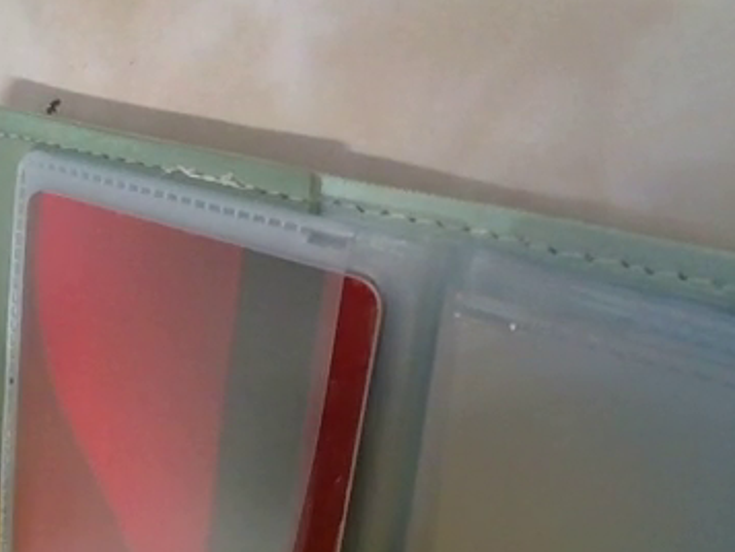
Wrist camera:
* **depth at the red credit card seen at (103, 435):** 11 centimetres
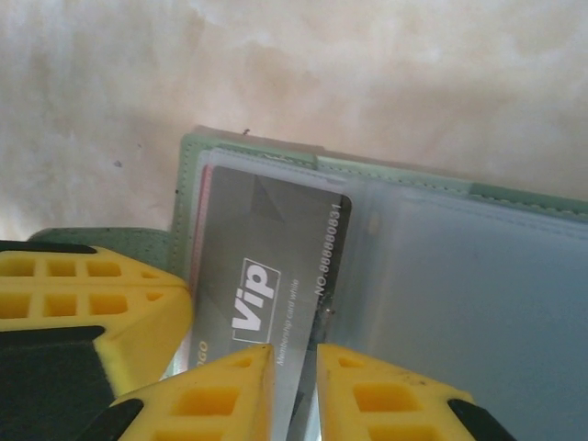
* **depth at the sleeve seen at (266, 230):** 12 centimetres
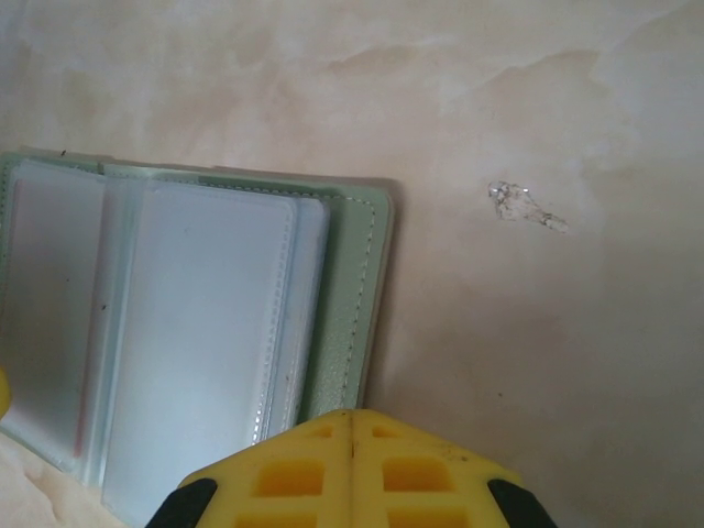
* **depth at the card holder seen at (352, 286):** 9 centimetres
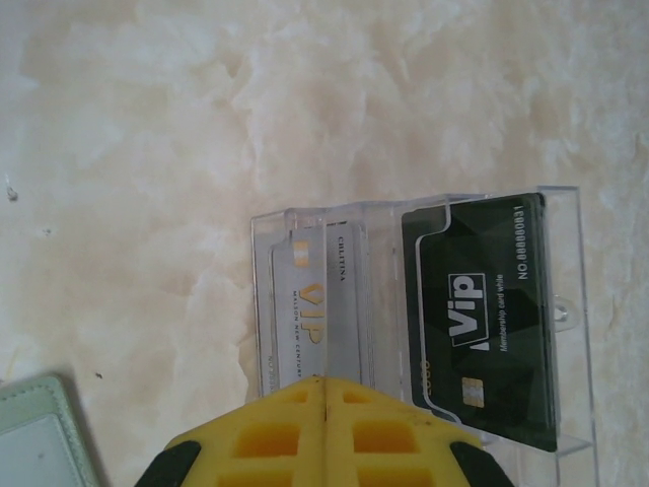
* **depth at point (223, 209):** 19 centimetres
